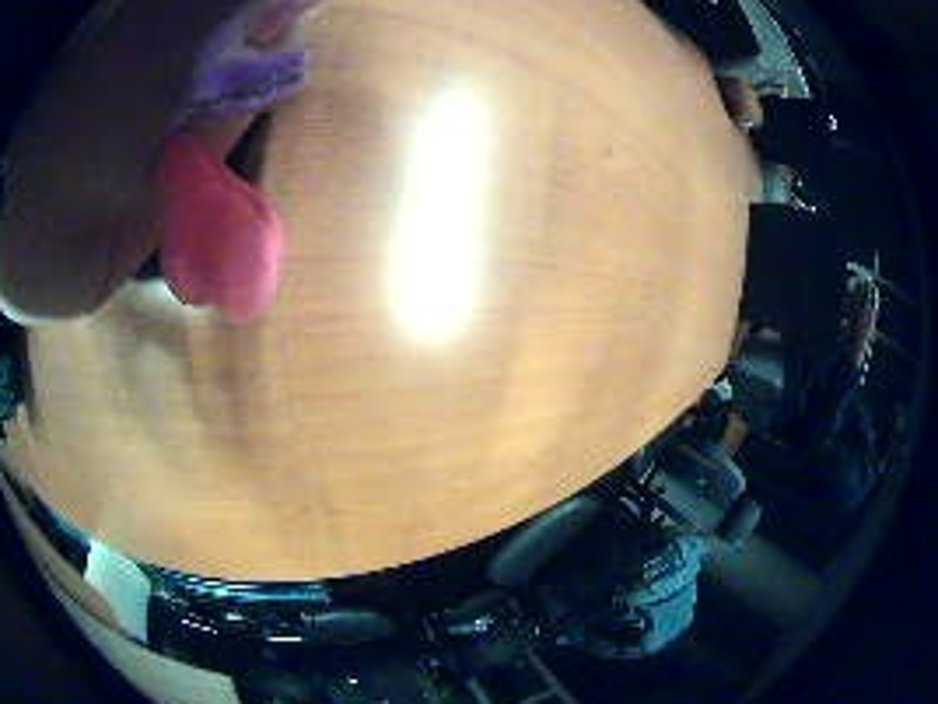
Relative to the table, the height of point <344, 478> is 0 mm.
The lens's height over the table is 104 mm.
